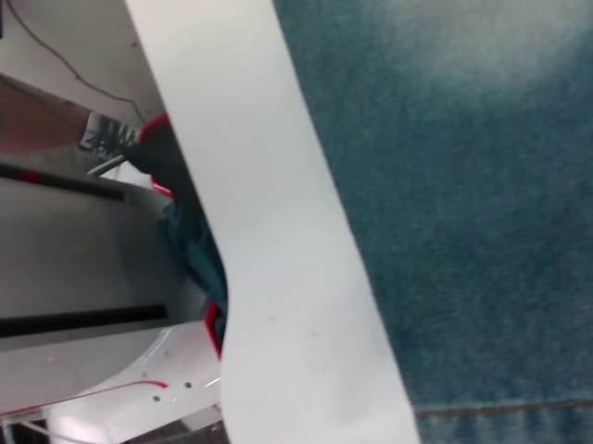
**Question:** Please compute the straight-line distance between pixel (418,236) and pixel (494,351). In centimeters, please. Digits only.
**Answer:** 4.9

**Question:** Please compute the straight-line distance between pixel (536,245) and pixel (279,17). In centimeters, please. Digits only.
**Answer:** 13.8

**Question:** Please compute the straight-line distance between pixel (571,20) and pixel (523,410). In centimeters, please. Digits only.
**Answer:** 13.8

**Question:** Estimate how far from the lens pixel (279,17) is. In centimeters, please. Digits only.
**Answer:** 23.7

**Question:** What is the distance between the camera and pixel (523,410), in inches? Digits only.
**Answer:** 7.8

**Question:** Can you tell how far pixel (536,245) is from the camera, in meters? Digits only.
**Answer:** 0.199

